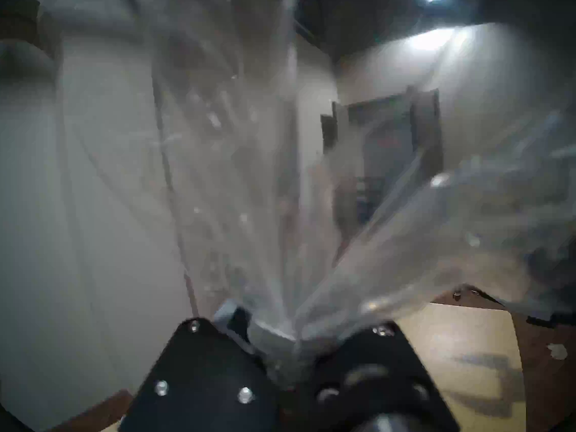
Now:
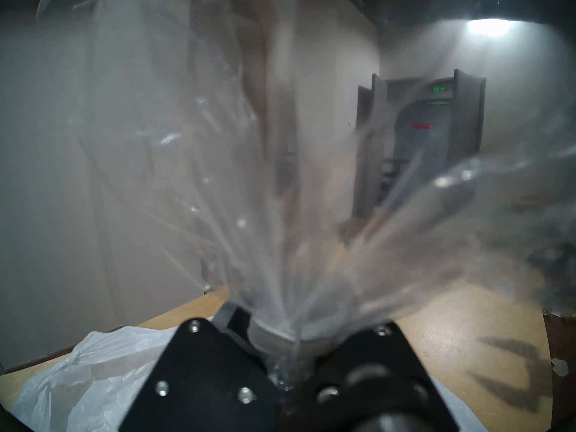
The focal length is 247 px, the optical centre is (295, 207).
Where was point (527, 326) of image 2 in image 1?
[498, 338]
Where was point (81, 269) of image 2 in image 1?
[77, 335]
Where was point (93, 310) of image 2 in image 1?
[95, 373]
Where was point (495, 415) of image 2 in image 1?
[469, 424]
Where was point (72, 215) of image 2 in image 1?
[61, 284]
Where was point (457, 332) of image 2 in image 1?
[432, 354]
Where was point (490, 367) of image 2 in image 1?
[463, 382]
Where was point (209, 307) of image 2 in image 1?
hidden
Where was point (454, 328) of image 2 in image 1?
[429, 351]
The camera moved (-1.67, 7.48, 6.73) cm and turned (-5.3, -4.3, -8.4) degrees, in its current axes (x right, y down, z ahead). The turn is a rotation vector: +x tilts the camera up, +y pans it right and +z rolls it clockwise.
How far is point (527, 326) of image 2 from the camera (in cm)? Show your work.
Match in image 1: (498, 338)
Lens distortion: too large to triangulate
Depth by eye ≈ 37.5 cm
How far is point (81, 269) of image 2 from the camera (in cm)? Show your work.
Match in image 1: (77, 335)
Lens distortion: too large to triangulate
Depth by eye ≈ 113.6 cm
